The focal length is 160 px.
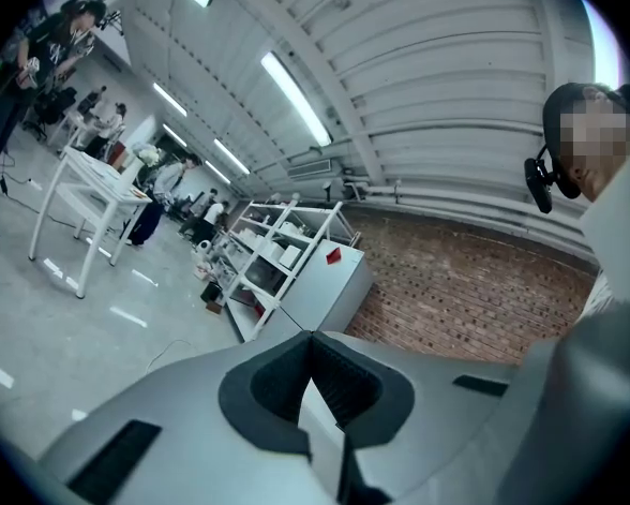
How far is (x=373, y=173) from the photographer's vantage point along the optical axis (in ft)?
6.835

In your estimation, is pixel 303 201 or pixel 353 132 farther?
pixel 303 201

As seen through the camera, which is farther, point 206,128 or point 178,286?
point 206,128

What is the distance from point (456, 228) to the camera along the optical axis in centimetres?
157.6

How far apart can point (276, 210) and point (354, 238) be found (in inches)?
61.50

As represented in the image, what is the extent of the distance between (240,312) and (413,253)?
2.340 metres

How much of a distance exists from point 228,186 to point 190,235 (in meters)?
1.990

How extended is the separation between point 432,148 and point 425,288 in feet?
5.117

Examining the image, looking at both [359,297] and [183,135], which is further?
[183,135]

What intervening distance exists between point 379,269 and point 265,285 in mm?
1581

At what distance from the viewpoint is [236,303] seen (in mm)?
2173

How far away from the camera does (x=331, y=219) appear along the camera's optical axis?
1808 mm

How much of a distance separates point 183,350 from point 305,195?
347.1 centimetres

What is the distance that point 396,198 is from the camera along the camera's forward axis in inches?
76.63

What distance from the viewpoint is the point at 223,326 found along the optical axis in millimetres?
1715

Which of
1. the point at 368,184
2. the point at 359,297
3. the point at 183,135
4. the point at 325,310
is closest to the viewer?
the point at 325,310

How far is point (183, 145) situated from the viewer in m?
3.865

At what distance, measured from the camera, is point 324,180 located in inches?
104.35

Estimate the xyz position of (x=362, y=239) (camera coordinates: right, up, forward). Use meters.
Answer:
(0.686, 0.185, 2.278)

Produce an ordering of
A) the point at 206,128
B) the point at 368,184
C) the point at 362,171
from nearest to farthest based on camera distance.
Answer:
1. the point at 368,184
2. the point at 362,171
3. the point at 206,128

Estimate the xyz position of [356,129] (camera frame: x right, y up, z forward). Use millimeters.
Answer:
(504, 1477, 1640)

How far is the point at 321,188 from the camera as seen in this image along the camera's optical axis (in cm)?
292.3

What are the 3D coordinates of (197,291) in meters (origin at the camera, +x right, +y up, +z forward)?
(-1.721, -0.572, 2.022)
